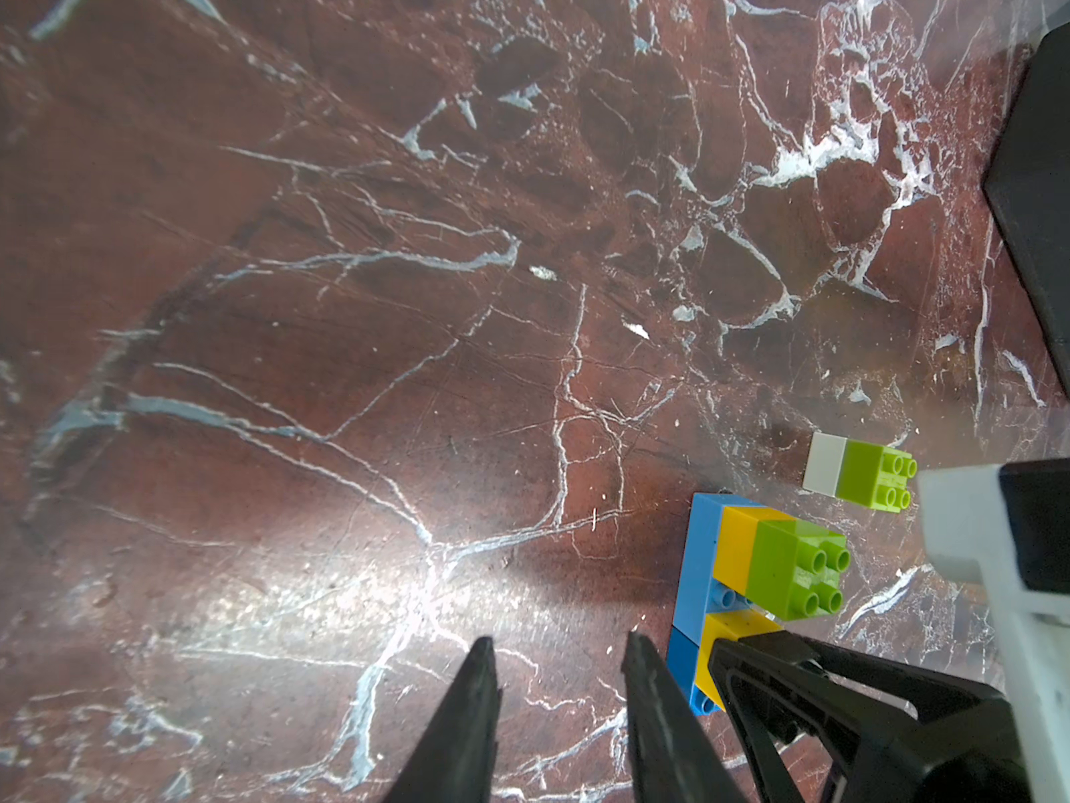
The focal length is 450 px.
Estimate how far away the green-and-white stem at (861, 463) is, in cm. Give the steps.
Actual size ≈ 3.1 cm
Opposite edges: (854, 503), (866, 442)
Size in pixels = √((866 - 854)² + (503 - 442)²) = 62 px
Depth = focal length · actual size / size in pixels = 450 · 3.1 / 62 = 22.5 cm
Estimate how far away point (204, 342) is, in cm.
12.5
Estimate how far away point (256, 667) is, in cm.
13.9
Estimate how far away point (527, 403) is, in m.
0.174
